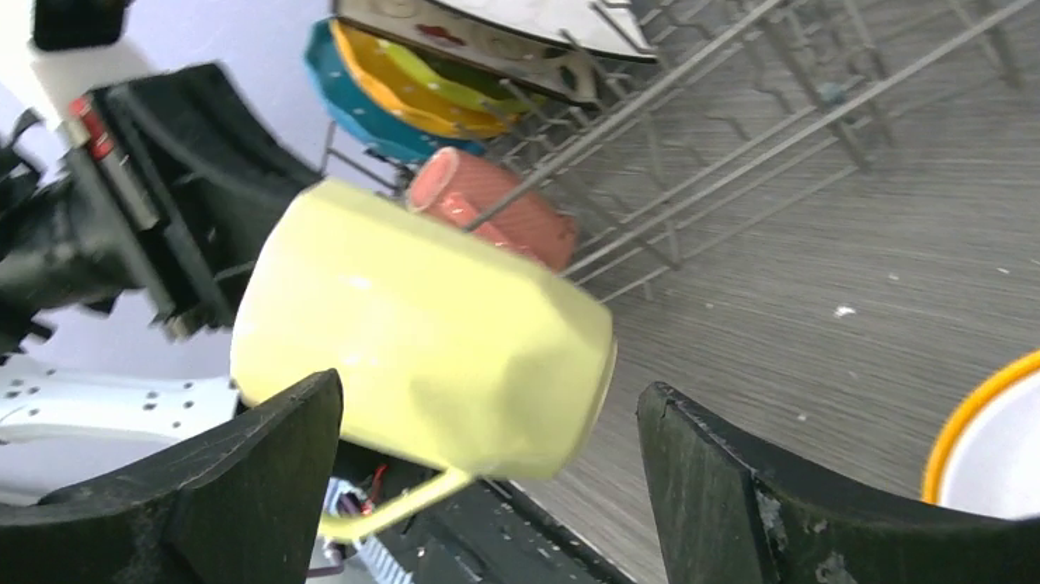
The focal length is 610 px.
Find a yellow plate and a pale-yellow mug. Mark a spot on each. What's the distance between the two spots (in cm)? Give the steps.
Yellow plate: pixel (410, 101), depth ≈ 49.7 cm
Pale-yellow mug: pixel (463, 340), depth ≈ 17.6 cm
Gap across the image ≈ 19.8 cm
Depth gap = 49.7 - 17.6 = 32.1 cm
Total distance = √(gap across the image² + depth gap²) = √(19.8² + 32.1²) = 37.7 cm
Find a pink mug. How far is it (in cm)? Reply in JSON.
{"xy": [459, 183], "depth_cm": 39.1}
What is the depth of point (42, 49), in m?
0.214
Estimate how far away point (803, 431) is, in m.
0.320
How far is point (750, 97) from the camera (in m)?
0.427
